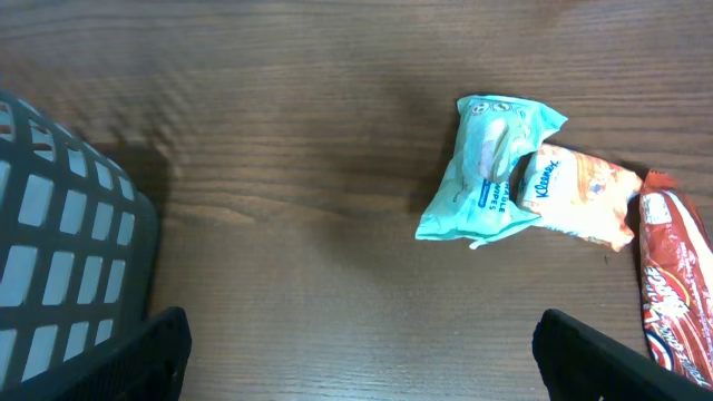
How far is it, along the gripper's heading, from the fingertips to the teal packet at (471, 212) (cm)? Looks like 12.9cm.
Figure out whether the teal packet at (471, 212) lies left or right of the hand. Hmm, right.
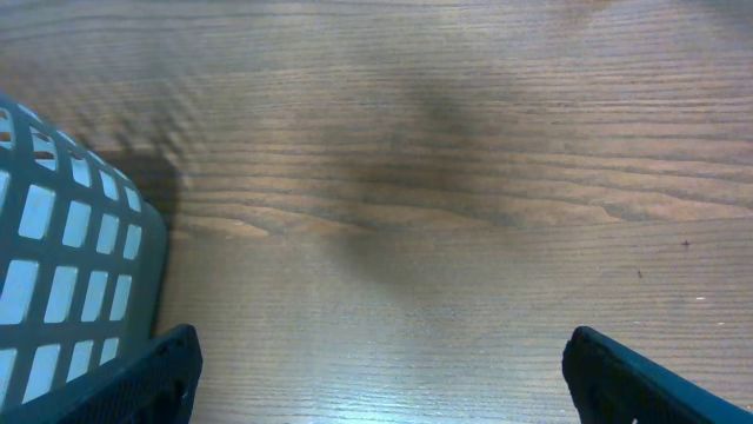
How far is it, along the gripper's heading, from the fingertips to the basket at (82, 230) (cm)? Looks like 9.7cm.
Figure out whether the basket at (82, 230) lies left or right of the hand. Hmm, left.
